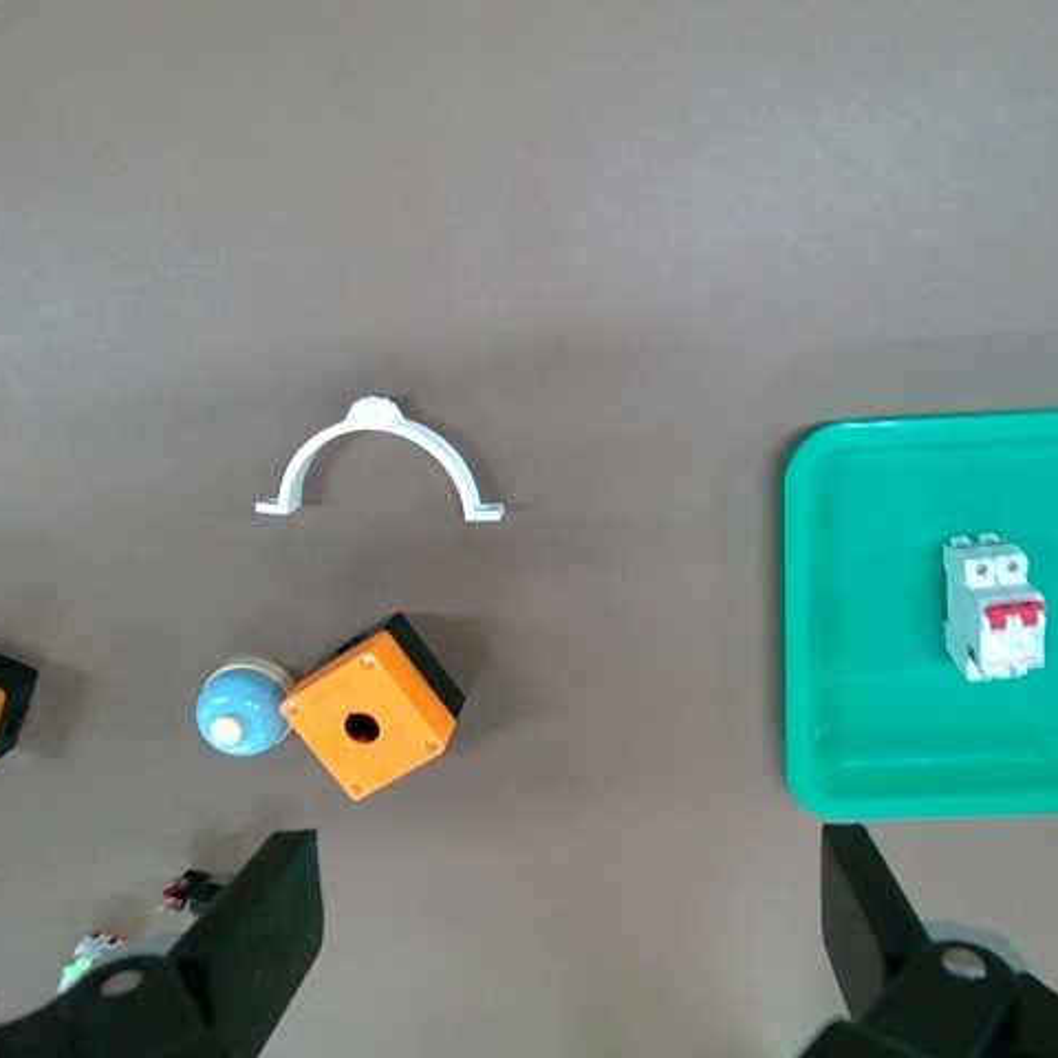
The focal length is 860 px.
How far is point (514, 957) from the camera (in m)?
0.638
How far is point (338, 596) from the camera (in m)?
0.556
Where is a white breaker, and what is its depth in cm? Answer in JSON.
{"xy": [997, 611], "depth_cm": 47.1}
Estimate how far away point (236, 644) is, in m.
0.570
